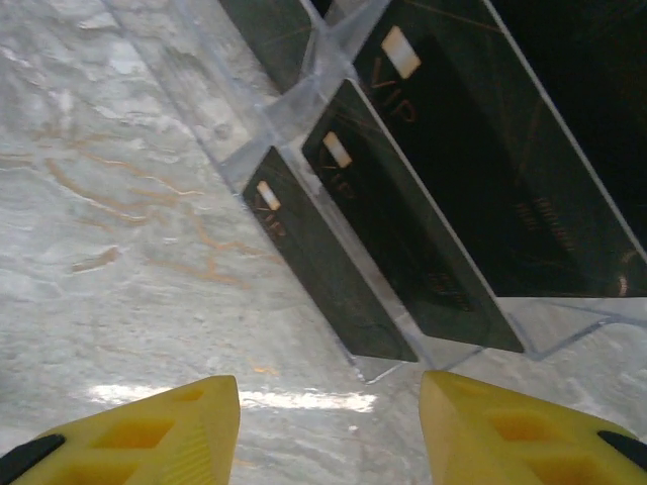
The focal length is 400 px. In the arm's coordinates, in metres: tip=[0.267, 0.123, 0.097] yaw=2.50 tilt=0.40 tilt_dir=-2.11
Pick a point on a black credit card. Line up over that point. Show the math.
Black credit card: pixel (284, 209)
Where the gripper would land: (335, 322)
Error right in the image: about -0.017 m
Error up in the image: about 0.046 m
Image right, in the arm's axes = (cos(yaw), sin(yaw)) = (cos(2.50), sin(2.50)) = (-0.801, 0.598)
Image up, in the arm's axes = (-sin(yaw), cos(yaw)) = (-0.598, -0.801)
Move = error right * image right + error up * image up = -0.017 * (-0.801, 0.598) + 0.046 * (-0.598, -0.801) = (-0.014, -0.047) m
Goal = tip + move = (0.267, 0.123) + (-0.014, -0.047) = (0.253, 0.076) m
Distance to move = sqrt((-0.014)^2 + (-0.047)^2) = 0.049 m
Already lined up (within 0.02 m)? 0.049 >= 0.02, so no
